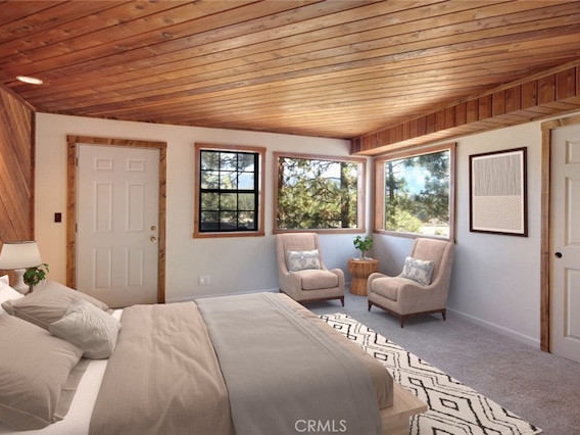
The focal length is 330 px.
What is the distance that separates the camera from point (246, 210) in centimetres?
490

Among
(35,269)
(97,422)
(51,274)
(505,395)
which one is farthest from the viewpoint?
(51,274)

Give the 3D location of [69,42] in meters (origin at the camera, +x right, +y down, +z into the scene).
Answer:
(-1.48, -1.18, 2.23)

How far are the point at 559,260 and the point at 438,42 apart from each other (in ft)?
7.83

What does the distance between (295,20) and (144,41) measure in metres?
1.03

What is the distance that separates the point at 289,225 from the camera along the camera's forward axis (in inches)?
207

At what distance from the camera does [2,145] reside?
9.90 ft

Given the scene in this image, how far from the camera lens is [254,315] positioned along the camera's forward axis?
246cm

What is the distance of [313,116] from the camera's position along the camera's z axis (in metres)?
4.10

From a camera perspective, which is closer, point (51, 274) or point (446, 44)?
point (446, 44)

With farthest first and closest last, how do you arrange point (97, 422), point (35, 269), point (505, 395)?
point (35, 269) > point (505, 395) > point (97, 422)

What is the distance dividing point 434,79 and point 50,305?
10.8ft

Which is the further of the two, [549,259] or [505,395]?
[549,259]

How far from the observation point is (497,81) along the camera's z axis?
294cm

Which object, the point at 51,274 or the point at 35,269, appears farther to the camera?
the point at 51,274

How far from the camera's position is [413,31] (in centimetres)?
207

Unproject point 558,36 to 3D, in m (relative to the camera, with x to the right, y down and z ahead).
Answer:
(1.70, -1.15, 2.13)

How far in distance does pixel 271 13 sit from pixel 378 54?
0.89 meters

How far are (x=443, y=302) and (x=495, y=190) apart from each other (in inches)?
55.7

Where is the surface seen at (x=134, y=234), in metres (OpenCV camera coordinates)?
(-2.00, 0.22, 4.26)

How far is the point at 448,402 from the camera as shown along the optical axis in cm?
232

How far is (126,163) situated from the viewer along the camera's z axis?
4208 mm

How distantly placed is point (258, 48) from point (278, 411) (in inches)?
85.7
